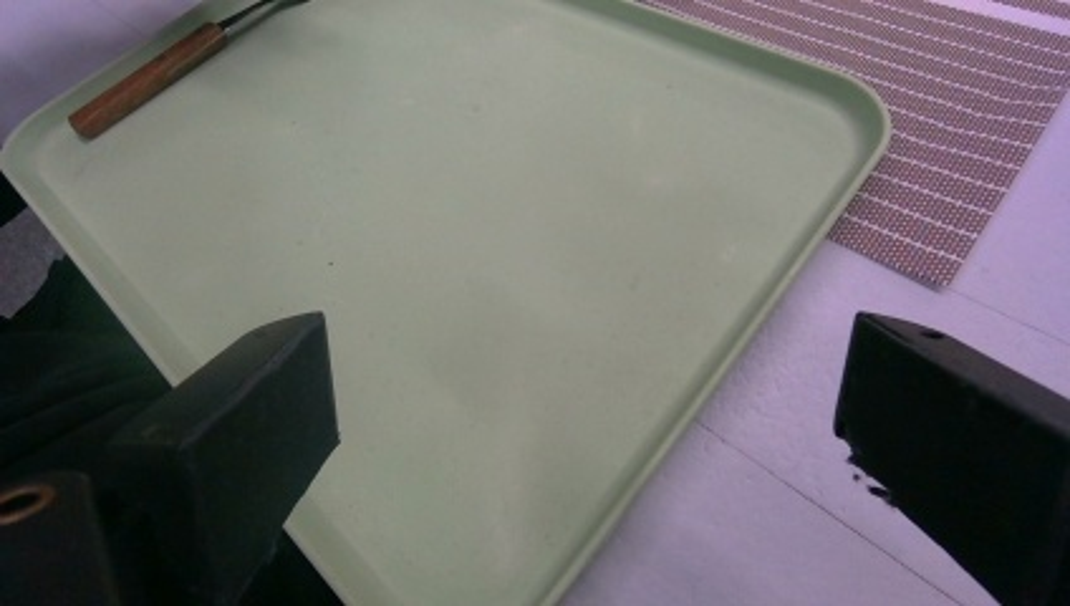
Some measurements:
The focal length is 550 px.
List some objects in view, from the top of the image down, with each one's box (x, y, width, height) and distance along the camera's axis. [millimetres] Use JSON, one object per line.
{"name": "maroon striped placemat", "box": [644, 0, 426, 285], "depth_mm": 226}
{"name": "green tray", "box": [3, 0, 885, 606], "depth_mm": 222}
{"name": "wooden handle utensil", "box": [68, 0, 237, 139], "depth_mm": 319}

